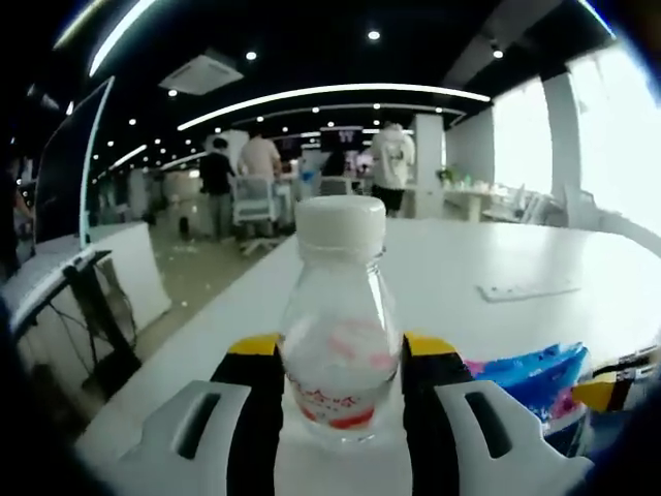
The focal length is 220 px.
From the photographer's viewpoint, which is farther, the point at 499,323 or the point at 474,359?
the point at 499,323

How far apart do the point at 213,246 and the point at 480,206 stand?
4.416 meters

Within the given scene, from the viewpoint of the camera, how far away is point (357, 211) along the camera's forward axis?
0.067 meters

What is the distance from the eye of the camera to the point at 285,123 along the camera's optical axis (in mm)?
5075

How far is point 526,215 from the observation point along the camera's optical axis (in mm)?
1265

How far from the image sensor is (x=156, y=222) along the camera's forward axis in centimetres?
351.6

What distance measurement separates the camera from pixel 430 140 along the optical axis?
4.786 metres

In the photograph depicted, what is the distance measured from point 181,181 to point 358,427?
5.113 m

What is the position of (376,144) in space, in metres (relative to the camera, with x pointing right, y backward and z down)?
(0.418, -2.275, -1.095)

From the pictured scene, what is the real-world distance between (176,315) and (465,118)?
21.937ft

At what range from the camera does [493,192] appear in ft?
8.648

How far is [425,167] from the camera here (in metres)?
4.973

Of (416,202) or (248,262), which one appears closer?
(248,262)

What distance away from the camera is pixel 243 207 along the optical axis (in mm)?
2302

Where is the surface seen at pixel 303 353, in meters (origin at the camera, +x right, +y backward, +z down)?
(-0.014, -0.074, 0.042)

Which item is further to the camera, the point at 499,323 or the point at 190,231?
the point at 190,231

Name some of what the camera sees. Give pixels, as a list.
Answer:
- clear bottle (340, 346)

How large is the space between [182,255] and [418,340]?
3753 millimetres
